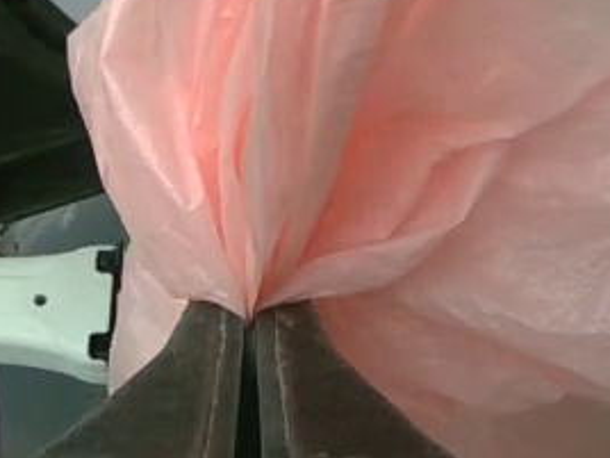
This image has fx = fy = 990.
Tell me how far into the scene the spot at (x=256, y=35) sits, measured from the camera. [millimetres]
I'd say 110 millimeters.

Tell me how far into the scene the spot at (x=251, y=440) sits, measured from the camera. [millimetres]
I'd say 91 millimeters.

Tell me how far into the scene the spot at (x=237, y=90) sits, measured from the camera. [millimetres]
I'd say 113 millimeters.

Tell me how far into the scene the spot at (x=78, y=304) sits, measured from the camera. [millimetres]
I'd say 509 millimeters.

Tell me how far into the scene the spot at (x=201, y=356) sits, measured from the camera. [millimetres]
I'd say 104 millimeters.

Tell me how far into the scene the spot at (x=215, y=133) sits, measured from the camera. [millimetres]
I'd say 118 millimeters.

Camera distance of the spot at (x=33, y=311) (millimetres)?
I'd say 506 millimeters.

